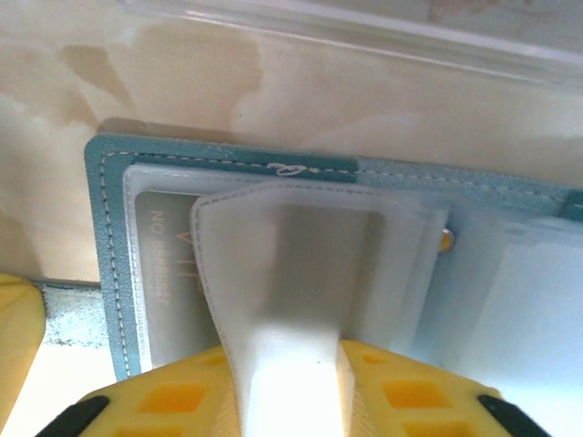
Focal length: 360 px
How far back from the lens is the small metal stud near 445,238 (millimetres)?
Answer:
76 mm
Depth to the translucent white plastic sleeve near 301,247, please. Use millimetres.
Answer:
77 mm
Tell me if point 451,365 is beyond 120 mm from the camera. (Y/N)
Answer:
N
